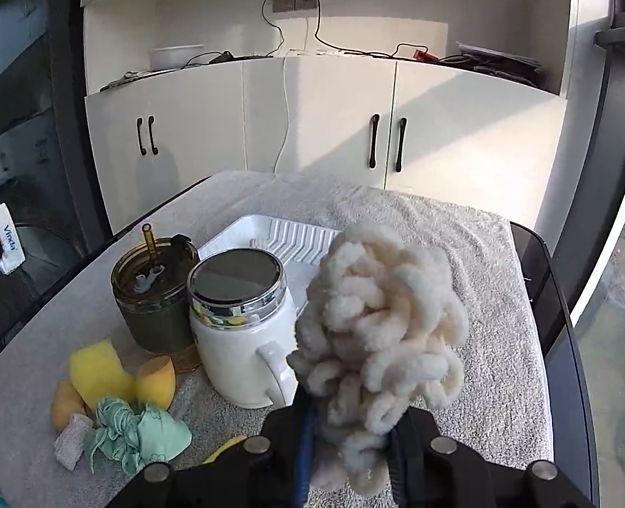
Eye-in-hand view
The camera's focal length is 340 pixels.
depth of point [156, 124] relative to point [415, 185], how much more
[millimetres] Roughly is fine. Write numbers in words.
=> one hundred seventy-six millimetres
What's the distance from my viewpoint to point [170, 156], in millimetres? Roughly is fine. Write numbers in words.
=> nine hundred seventy-one millimetres
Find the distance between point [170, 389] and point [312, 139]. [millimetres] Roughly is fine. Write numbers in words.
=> six hundred seventy-three millimetres
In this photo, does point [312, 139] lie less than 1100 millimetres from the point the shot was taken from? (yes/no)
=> yes
